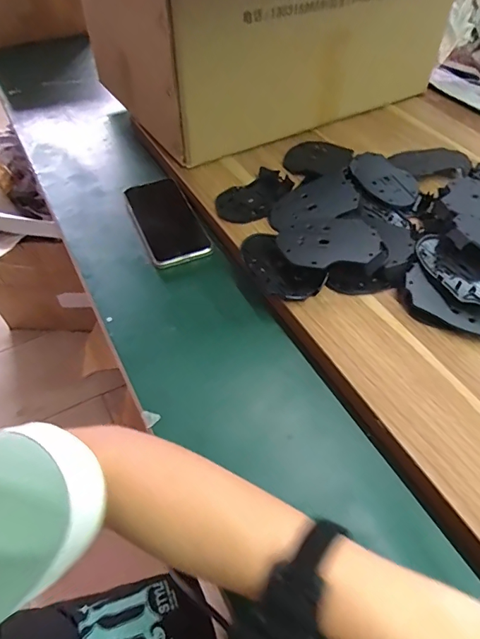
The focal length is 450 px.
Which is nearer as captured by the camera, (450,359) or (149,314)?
(450,359)

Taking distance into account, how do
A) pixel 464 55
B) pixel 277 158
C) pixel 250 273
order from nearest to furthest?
1. pixel 250 273
2. pixel 277 158
3. pixel 464 55

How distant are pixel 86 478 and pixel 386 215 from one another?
1.534 feet

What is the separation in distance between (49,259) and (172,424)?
3.065 ft

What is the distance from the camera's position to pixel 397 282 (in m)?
0.488

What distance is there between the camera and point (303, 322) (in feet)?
1.548

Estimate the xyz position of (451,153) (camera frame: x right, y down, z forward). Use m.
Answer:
(0.312, -0.245, 0.662)

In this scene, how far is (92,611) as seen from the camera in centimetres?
45.4

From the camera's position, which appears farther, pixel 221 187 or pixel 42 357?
pixel 42 357

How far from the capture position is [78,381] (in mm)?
1193

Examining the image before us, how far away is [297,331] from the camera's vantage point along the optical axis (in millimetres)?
470

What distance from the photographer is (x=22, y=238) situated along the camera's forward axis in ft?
3.524

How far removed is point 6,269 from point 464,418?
1.220 m

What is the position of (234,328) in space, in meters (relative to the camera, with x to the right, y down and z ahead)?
(-0.007, 0.010, 0.496)

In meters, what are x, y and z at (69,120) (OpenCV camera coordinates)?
(-0.304, -0.354, 0.799)

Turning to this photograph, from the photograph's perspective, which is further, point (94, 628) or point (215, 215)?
point (215, 215)

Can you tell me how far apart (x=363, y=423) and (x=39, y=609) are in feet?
1.318

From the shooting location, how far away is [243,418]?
1.425 ft

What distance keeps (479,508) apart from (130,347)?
356mm

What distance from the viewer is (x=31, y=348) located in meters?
1.340

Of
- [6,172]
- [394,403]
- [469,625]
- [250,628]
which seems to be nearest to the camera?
[469,625]

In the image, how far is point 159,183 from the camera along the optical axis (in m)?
0.660

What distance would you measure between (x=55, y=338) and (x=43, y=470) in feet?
3.755
